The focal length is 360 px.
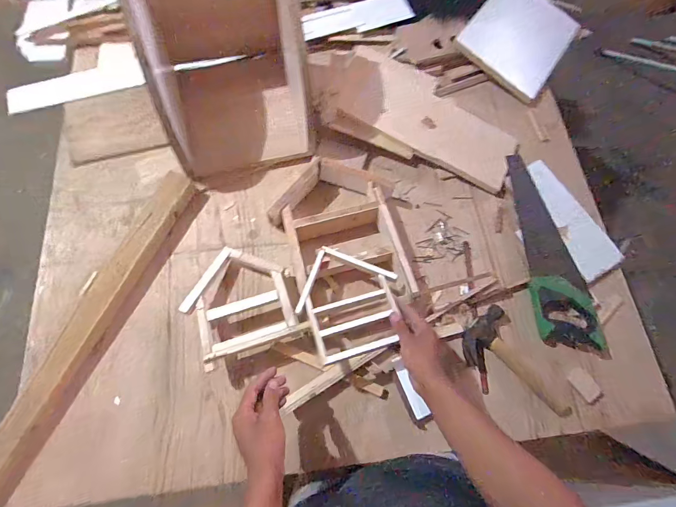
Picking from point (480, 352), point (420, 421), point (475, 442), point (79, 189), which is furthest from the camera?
point (79, 189)

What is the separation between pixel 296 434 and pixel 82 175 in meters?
0.710

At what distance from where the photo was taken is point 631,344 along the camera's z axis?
0.724m

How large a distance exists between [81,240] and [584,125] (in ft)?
3.850

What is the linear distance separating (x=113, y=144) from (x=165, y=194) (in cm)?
23.0

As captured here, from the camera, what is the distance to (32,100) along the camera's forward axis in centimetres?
84.7

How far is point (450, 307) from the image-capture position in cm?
73.4

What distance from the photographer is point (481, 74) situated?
0.930m

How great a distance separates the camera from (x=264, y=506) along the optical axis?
427 millimetres

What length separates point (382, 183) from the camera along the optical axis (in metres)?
0.750

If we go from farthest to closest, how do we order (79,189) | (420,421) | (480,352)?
(79,189), (480,352), (420,421)

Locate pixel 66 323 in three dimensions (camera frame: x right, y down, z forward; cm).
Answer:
(-51.6, 13.2, 67.7)

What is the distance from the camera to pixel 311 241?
72.4 cm

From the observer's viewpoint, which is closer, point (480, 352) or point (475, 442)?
point (475, 442)

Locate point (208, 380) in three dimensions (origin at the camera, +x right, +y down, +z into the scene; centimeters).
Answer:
(-24.2, 23.6, 66.4)

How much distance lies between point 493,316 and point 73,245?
0.869 meters

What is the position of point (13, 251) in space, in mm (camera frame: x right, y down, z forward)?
(-1307, -7, 1433)

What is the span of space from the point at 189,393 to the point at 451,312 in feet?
1.742

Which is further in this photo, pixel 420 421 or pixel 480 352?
pixel 480 352

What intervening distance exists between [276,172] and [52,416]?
0.623 meters

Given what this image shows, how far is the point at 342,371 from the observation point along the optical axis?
0.650 meters

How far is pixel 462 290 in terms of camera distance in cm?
74.7

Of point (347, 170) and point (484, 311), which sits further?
point (347, 170)
